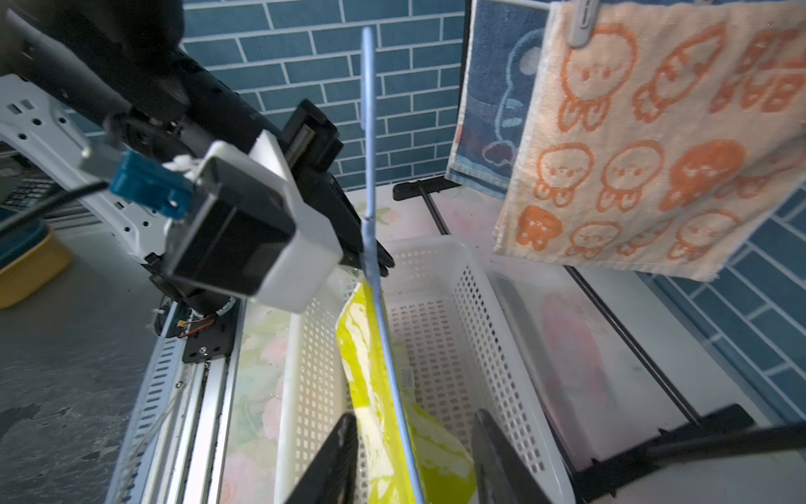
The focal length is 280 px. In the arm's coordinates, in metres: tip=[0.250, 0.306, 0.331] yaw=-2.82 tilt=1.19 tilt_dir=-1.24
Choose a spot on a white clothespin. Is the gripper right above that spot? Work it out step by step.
White clothespin: at (580, 22)
Where the gripper would land: (411, 500)
Offset right in the picture ≈ 0.111 m
Offset up in the picture ≈ 0.207 m
Picture right, in the arm's axes = (cos(yaw), sin(yaw)) = (cos(-2.82), sin(-2.82)) = (-0.949, -0.316)
Picture up, in the arm's axes = (-sin(yaw), cos(yaw)) = (0.316, -0.949)
Move = offset right × picture right + offset up × picture up = 0.111 × (-0.949, -0.316) + 0.207 × (0.316, -0.949) = (-0.040, -0.232) m
Target = tip + move = (0.250, 0.306) + (-0.040, -0.232) = (0.210, 0.074) m
Length of the move = √((-0.040)² + (-0.232)²) = 0.235 m
Lined up (within 0.02 m)? 0.235 ≥ 0.02, so no
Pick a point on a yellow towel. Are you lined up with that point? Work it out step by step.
Yellow towel: at (661, 158)
Where the gripper would land: (411, 500)
Offset right in the picture ≈ 0.223 m
Offset up in the picture ≈ 0.207 m
Picture right, in the arm's axes = (cos(yaw), sin(yaw)) = (cos(-2.82), sin(-2.82)) = (-0.949, -0.316)
Picture up, in the arm's axes = (-sin(yaw), cos(yaw)) = (0.316, -0.949)
Move = offset right × picture right + offset up × picture up = 0.223 × (-0.949, -0.316) + 0.207 × (0.316, -0.949) = (-0.146, -0.267) m
Target = tip + move = (0.250, 0.306) + (-0.146, -0.267) = (0.104, 0.039) m
Length of the move = √((-0.146)² + (-0.267)²) = 0.304 m
Lined up (within 0.02 m)? 0.304 ≥ 0.02, so no
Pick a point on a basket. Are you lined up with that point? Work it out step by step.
Basket: at (443, 310)
Where the gripper would land: (411, 500)
Offset right in the picture ≈ 0.053 m
Offset up in the picture ≈ 0.233 m
Picture right, in the arm's axes = (cos(yaw), sin(yaw)) = (cos(-2.82), sin(-2.82)) = (-0.949, -0.316)
Picture up, in the arm's axes = (-sin(yaw), cos(yaw)) = (0.316, -0.949)
Move = offset right × picture right + offset up × picture up = 0.053 × (-0.949, -0.316) + 0.233 × (0.316, -0.949) = (0.023, -0.238) m
Target = tip + move = (0.250, 0.306) + (0.023, -0.238) = (0.273, 0.068) m
Length of the move = √(0.023² + (-0.238)²) = 0.239 m
Lined up (within 0.02 m)? 0.239 ≥ 0.02, so no
